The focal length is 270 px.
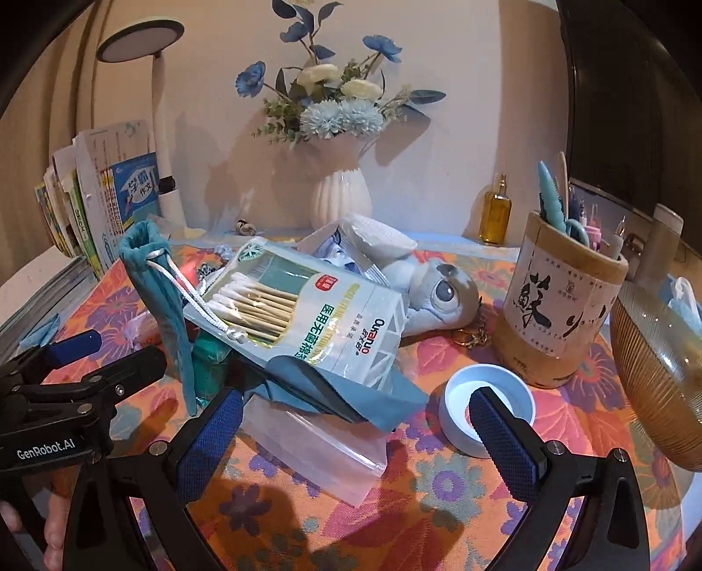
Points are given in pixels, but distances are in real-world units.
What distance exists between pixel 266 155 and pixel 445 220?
0.353 meters

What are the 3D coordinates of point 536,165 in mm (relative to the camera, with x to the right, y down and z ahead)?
(340, -271, 364)

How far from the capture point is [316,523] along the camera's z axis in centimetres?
11.3

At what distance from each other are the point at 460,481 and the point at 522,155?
0.510m

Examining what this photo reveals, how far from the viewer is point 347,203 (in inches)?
13.74

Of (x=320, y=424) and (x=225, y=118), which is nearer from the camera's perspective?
(x=320, y=424)

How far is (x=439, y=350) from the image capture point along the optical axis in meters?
0.223

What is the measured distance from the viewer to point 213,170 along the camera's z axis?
17.19 inches

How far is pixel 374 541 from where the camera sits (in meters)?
0.104

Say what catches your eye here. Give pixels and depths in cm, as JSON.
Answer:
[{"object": "cotton-swab packet", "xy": [302, 307], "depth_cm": 16.8}]

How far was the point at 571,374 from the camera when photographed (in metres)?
0.173

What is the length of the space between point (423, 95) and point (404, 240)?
0.942 ft

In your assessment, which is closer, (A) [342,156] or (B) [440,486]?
(B) [440,486]

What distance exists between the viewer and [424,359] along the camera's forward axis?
215mm

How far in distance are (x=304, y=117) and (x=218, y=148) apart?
24.9cm

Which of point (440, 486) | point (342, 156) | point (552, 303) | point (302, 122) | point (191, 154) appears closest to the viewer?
point (440, 486)

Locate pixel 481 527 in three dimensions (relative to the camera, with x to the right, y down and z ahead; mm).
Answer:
(72, 122, 103)

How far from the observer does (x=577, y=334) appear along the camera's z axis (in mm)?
146
